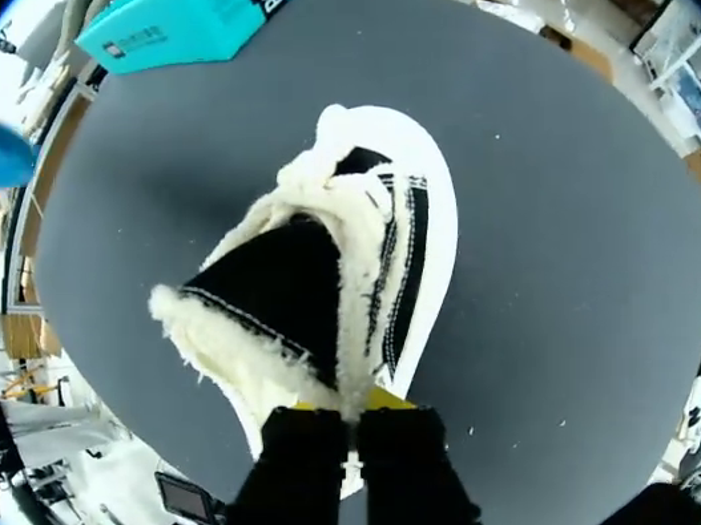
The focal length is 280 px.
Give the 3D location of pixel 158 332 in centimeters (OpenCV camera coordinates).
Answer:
(-18.8, 6.7, 22.1)

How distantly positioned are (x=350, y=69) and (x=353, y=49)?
3.5cm

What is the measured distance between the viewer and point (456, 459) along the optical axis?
17.6cm

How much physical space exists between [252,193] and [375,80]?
15.7 cm

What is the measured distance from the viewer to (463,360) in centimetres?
18.8

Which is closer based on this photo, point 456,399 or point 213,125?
point 456,399

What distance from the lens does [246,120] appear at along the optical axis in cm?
23.5

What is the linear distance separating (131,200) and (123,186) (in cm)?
3.4

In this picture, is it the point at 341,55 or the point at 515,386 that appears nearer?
the point at 515,386

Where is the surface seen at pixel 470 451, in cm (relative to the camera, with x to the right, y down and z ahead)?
(9.9, 15.4, 17.6)

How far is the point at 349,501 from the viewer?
181mm

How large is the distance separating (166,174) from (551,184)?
0.376 m

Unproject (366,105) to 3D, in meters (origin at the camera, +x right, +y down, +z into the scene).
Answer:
(0.014, -0.140, 0.221)

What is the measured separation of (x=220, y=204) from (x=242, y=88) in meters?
0.137

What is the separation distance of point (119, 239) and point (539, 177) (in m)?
0.439

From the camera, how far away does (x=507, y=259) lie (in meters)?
0.192

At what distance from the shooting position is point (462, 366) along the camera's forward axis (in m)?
0.188

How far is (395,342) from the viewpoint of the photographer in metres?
0.184

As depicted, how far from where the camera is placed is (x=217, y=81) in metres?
0.250

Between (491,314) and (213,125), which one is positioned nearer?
(491,314)

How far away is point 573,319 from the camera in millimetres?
178
